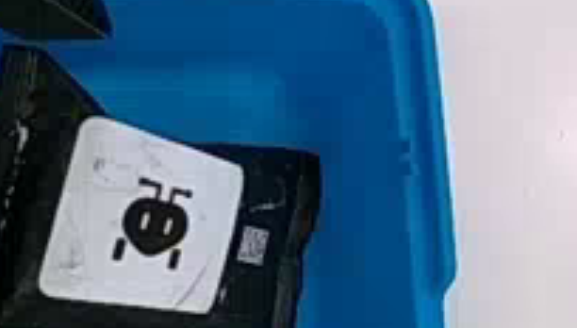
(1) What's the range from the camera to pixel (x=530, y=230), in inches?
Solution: 13.1 in
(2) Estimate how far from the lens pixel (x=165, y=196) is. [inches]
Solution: 8.2 in
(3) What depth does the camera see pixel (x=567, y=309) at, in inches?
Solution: 13.5 in
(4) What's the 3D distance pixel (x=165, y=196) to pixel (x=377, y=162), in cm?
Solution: 8.1 cm
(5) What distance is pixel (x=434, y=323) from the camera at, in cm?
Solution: 22.4 cm
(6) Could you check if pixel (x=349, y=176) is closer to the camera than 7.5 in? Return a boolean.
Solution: False
